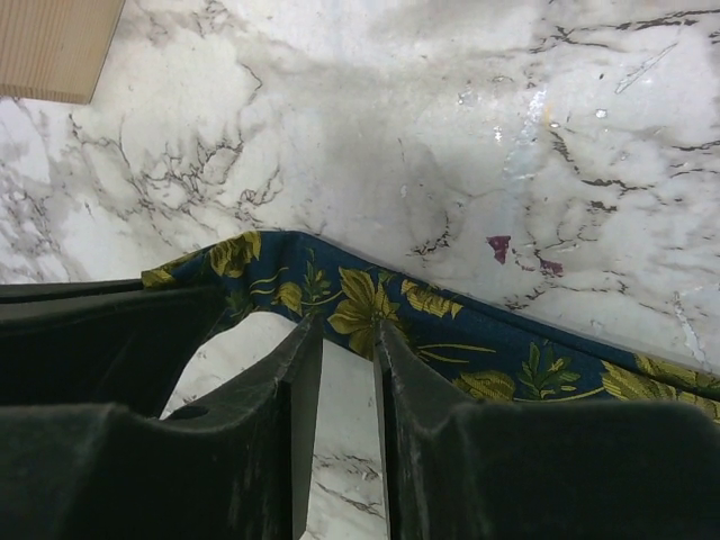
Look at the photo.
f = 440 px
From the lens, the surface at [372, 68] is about 15.4 centimeters away.
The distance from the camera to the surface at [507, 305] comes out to 14.5 centimeters.
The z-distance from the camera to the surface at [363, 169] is 16.4 centimeters.
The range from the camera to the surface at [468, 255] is 14.9 centimeters.
